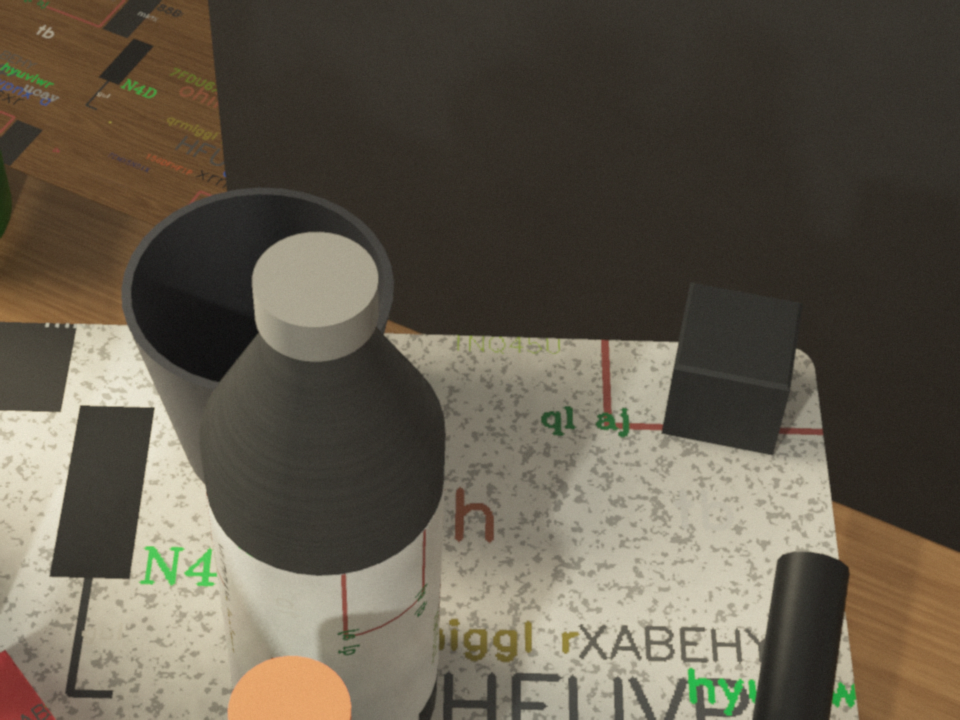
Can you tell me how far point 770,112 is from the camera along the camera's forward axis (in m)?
1.01

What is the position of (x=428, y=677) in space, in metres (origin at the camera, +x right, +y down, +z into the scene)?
(-0.016, 0.097, 0.578)

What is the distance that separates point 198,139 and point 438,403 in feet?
4.82

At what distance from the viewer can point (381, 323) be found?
60.2 cm

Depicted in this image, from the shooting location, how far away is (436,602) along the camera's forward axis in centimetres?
55.3

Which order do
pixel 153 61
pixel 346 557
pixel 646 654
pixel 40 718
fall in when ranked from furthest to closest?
pixel 153 61
pixel 646 654
pixel 40 718
pixel 346 557

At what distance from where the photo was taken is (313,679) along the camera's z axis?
46.9 cm

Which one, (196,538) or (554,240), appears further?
(554,240)

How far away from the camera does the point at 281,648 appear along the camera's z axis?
531 mm

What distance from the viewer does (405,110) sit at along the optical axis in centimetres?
113.8

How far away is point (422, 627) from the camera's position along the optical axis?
1.795 feet

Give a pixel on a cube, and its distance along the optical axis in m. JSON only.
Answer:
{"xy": [732, 369], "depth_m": 0.648}

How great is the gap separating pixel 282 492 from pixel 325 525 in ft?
0.05

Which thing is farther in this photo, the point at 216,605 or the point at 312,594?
the point at 216,605

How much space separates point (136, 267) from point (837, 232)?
0.53 m

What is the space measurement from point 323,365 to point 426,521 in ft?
0.22

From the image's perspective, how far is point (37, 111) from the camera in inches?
76.64

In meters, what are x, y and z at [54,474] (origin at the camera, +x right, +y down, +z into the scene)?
(-0.148, 0.040, 0.660)
